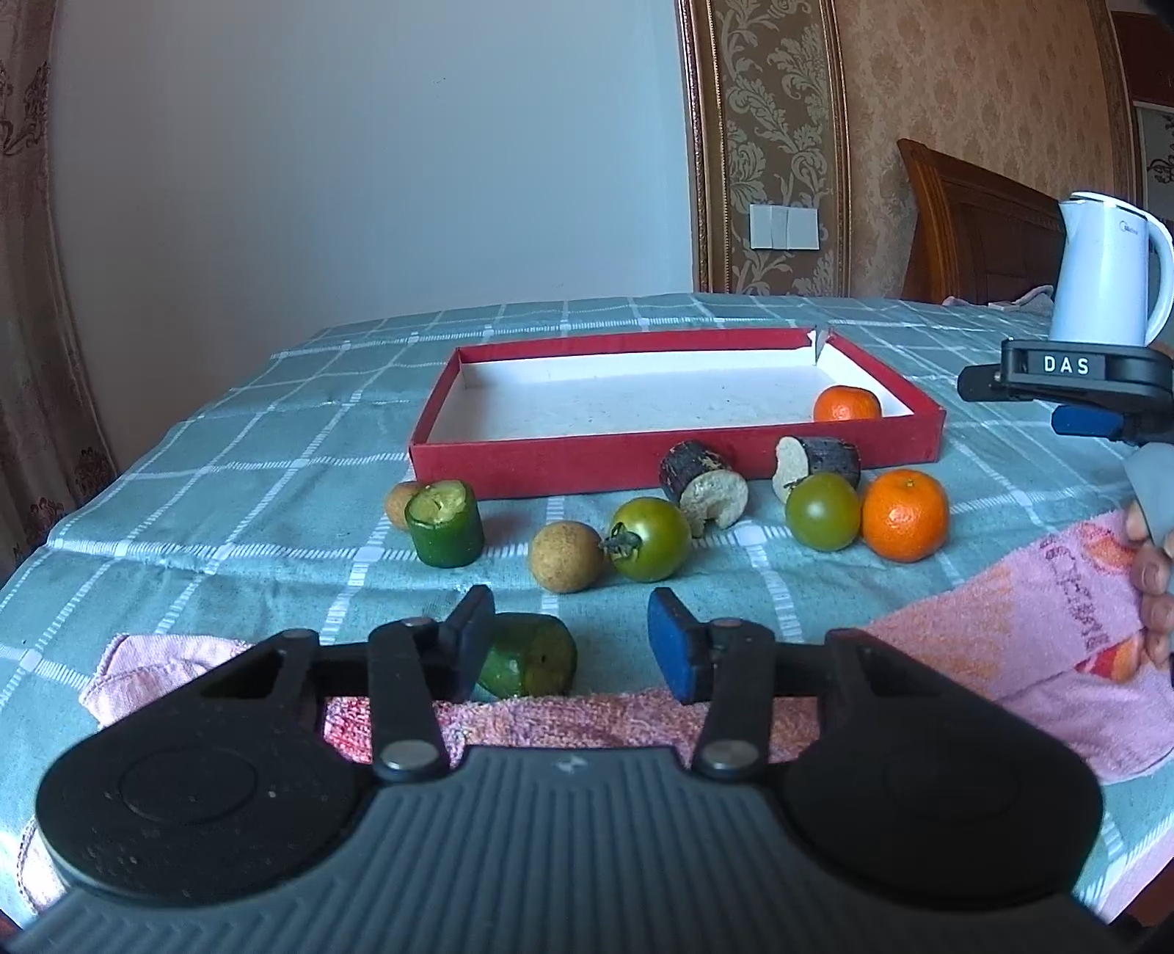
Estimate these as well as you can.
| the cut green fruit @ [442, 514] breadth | 3.2 centimetres |
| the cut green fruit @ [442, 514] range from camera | 23.1 centimetres |
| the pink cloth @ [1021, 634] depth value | 13.9 centimetres |
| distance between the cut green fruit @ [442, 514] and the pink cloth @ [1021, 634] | 23.8 centimetres |
